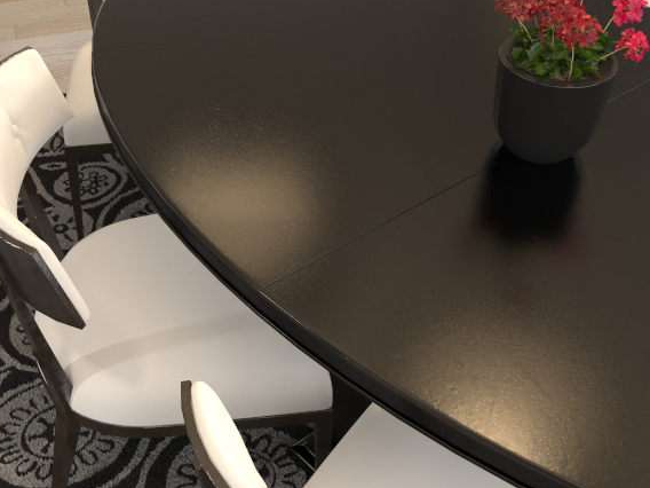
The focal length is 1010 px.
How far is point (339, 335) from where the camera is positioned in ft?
4.55

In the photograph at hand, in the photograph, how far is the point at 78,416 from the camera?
184 cm

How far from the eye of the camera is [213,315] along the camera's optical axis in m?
1.87

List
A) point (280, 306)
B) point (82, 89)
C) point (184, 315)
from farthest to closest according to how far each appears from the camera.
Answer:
1. point (82, 89)
2. point (184, 315)
3. point (280, 306)

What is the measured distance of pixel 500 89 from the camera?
5.48 ft

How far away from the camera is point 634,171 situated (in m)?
1.72

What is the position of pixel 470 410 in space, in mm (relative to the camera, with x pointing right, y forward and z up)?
(185, 1293, -212)

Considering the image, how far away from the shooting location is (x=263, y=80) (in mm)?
1903

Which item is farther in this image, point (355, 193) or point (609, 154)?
point (609, 154)

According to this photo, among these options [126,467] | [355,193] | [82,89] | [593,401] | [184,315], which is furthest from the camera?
[82,89]

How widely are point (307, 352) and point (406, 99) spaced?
640 mm

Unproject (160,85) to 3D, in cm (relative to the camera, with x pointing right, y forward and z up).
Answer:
(-31, 188, 29)

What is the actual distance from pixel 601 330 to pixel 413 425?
12.0 inches

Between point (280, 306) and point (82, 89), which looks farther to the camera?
point (82, 89)

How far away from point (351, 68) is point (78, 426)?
2.82 feet

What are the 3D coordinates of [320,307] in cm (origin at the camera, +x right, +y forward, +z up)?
(-1, 143, -9)

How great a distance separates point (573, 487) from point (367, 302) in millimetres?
387

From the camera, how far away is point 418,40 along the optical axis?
204 centimetres

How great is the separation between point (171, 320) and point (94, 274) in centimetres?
22

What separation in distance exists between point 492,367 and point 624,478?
0.22 m

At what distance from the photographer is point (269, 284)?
1464 mm

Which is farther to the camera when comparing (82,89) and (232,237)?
(82,89)

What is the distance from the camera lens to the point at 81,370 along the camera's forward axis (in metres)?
1.81
